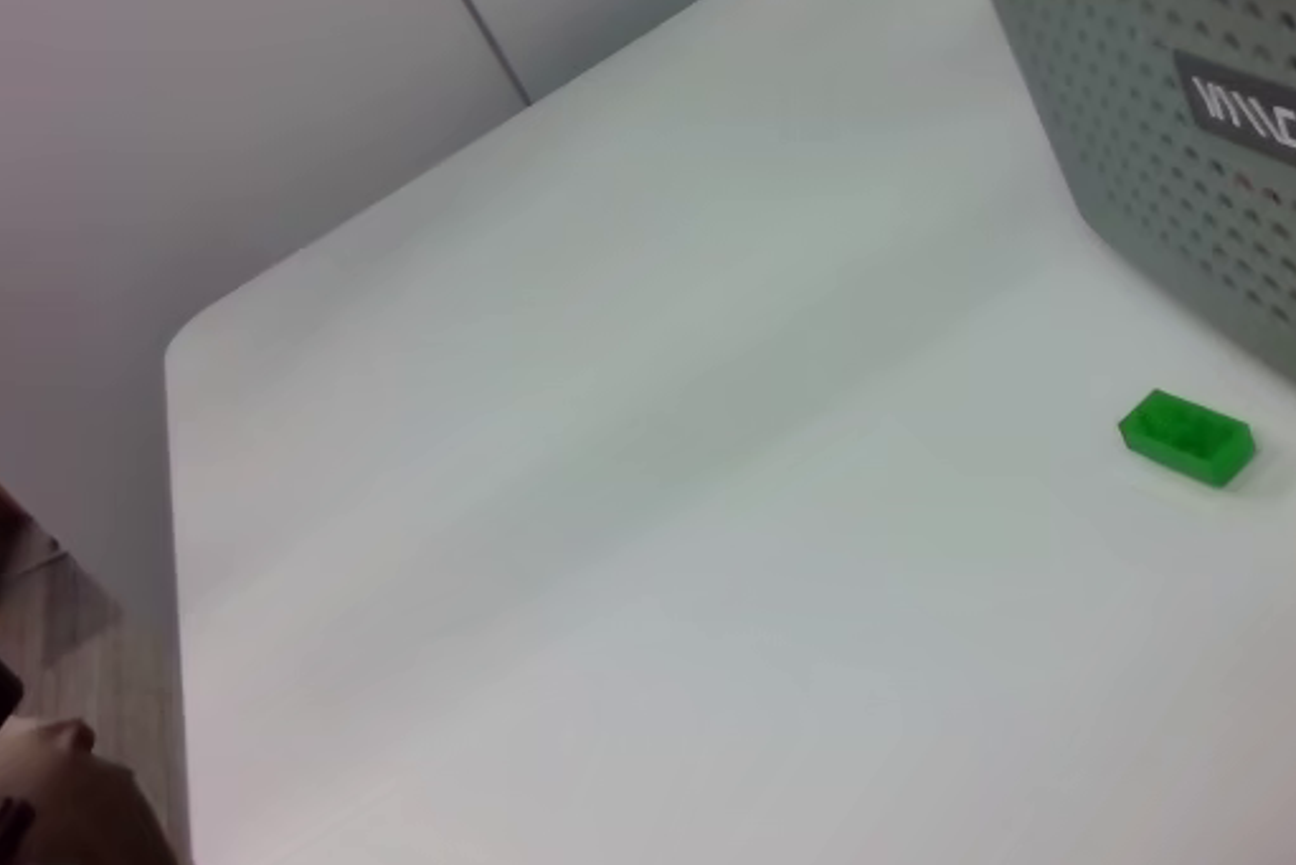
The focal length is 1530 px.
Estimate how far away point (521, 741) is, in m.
0.435
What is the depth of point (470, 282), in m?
0.659
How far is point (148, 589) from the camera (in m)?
0.935
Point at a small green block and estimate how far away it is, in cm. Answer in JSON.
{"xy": [1200, 445], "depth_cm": 38.7}
